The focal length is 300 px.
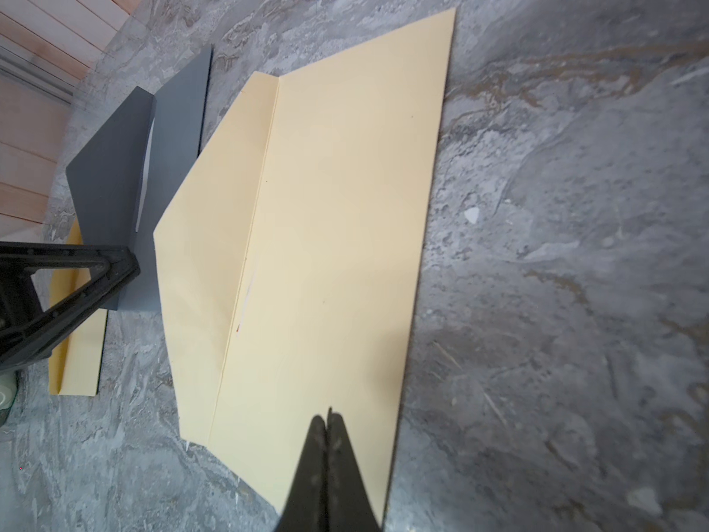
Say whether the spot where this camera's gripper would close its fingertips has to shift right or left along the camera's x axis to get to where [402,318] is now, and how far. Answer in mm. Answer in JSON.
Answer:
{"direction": "right", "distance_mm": 27}

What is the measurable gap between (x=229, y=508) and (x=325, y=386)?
8.9cm

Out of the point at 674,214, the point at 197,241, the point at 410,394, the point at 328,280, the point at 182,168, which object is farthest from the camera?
the point at 182,168

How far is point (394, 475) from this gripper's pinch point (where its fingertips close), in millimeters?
40

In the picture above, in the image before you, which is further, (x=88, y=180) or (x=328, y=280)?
(x=88, y=180)

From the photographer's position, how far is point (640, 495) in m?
0.085

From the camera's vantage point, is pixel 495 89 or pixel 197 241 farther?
pixel 197 241

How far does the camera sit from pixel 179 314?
17.3 centimetres

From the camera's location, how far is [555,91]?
0.363 feet

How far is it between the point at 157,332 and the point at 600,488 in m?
0.263

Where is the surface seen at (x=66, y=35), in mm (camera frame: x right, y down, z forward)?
(-515, -384, 480)

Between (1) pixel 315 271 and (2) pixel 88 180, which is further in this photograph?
(2) pixel 88 180

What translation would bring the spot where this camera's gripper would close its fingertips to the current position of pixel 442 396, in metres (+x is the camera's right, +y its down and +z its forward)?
(0.040, -0.005, 0.017)

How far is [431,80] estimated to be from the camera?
136 millimetres

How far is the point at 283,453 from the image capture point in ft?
0.470

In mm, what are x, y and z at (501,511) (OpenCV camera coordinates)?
(46, 72, 98)

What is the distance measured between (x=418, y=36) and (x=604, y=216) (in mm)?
109

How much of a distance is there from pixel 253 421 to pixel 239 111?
174 mm

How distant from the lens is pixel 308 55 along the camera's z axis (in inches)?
7.32

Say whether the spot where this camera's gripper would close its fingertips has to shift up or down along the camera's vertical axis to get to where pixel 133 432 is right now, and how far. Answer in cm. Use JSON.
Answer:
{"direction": "down", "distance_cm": 7.1}

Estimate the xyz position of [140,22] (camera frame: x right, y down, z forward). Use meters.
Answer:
(-0.305, -0.323, 0.393)

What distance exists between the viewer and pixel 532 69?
116mm

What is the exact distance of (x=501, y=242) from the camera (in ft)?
0.363

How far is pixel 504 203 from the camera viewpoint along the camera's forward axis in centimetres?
11.2

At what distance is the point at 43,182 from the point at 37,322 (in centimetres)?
62.7

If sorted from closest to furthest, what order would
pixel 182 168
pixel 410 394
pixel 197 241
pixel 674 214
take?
pixel 674 214
pixel 410 394
pixel 197 241
pixel 182 168

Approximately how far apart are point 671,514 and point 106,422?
0.345 metres
